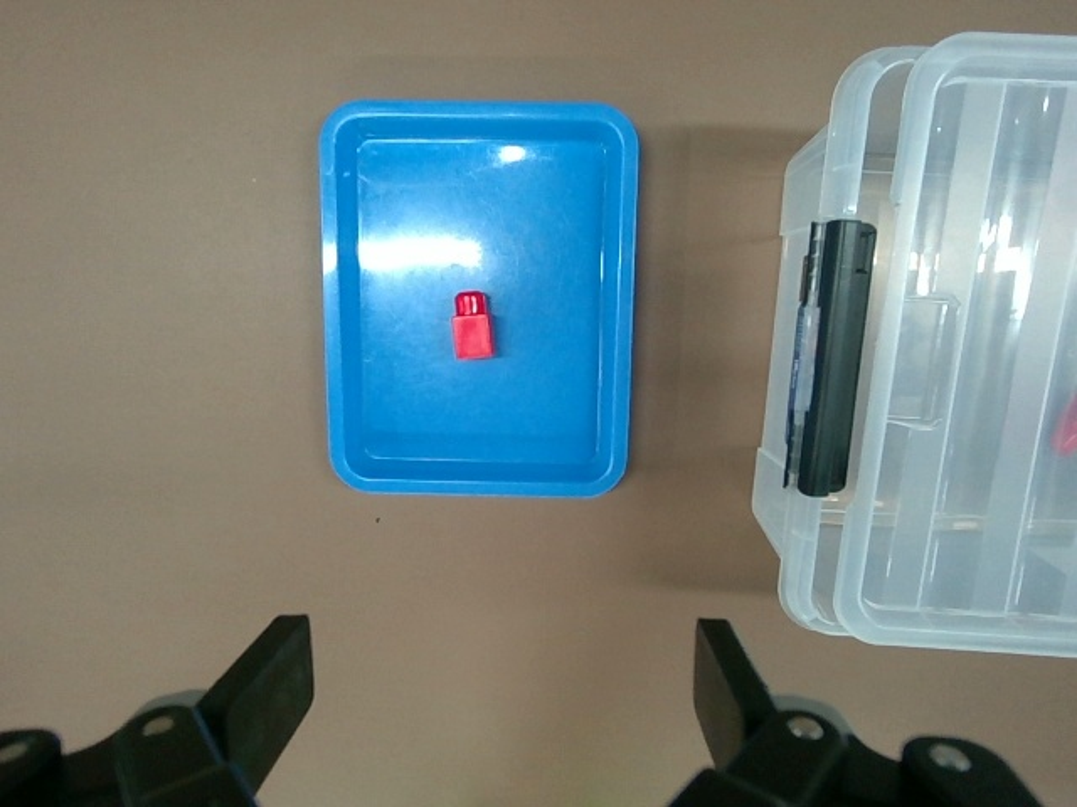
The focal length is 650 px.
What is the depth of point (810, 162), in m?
0.497
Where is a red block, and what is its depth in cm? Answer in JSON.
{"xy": [475, 325], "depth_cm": 55.9}
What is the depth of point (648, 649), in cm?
64.1
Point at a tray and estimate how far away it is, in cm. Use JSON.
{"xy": [406, 422], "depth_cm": 60.4}
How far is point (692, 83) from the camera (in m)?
0.551
